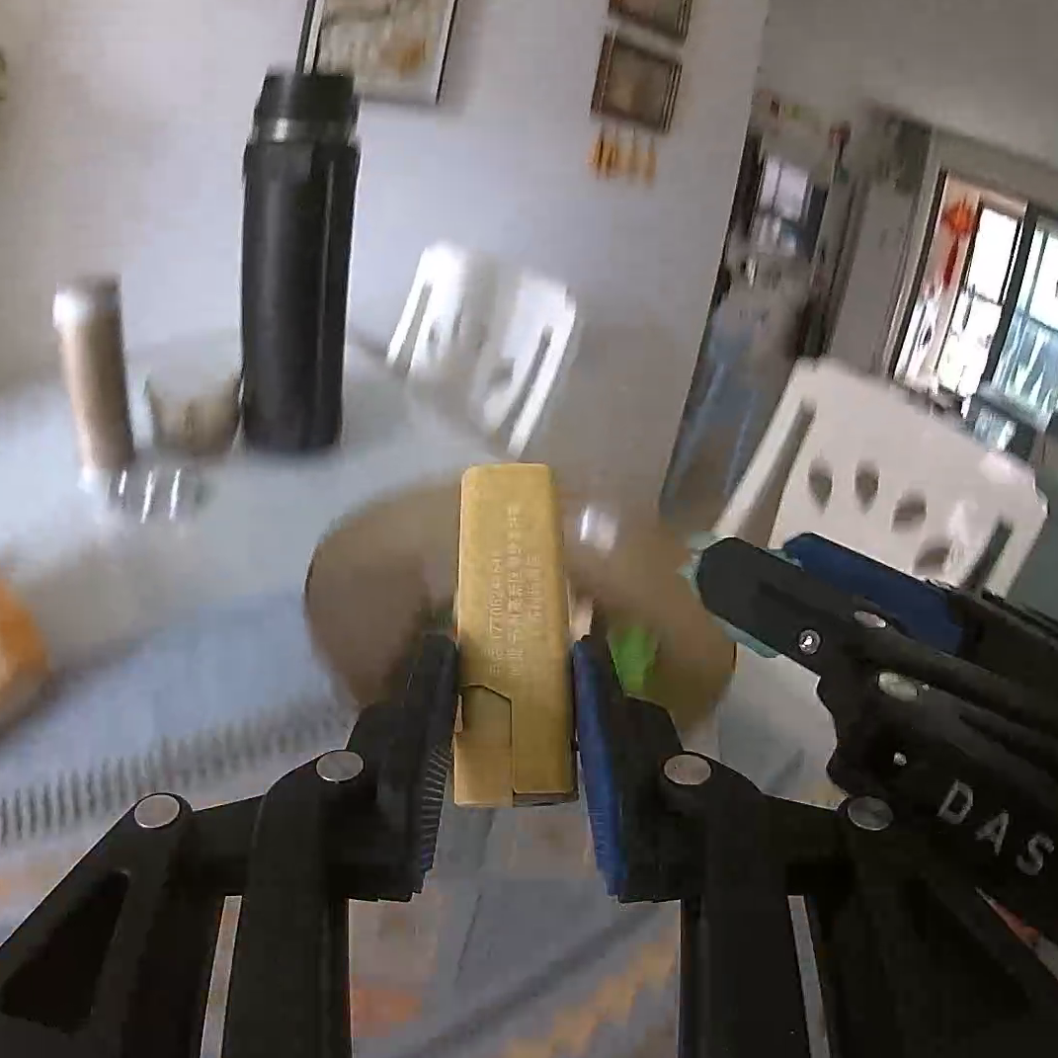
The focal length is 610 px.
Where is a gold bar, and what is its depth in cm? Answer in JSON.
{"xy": [514, 730], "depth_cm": 10.9}
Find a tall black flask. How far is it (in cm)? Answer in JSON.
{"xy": [299, 163], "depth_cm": 45.0}
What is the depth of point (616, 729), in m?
0.090
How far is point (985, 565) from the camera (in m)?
0.524
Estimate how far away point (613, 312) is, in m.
1.437
